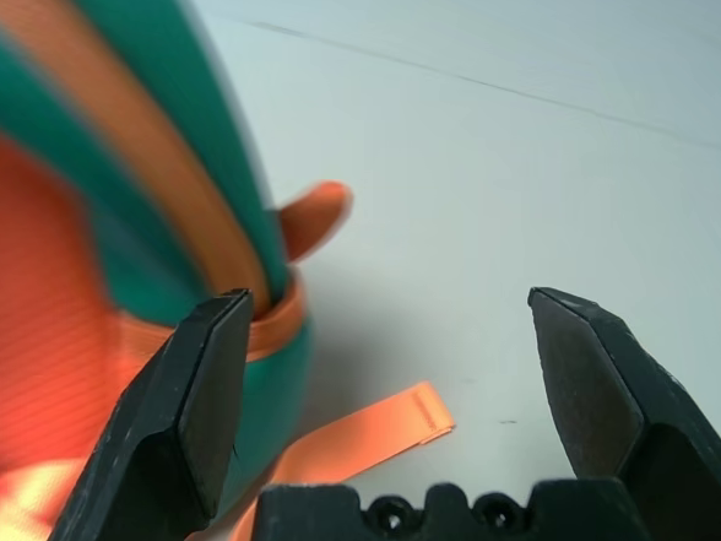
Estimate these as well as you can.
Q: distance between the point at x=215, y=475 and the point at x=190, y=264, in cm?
5.7
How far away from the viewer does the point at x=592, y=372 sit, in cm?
9.2
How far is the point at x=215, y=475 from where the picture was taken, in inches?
3.5
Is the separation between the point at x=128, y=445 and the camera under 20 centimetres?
yep
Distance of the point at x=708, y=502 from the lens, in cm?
6.8
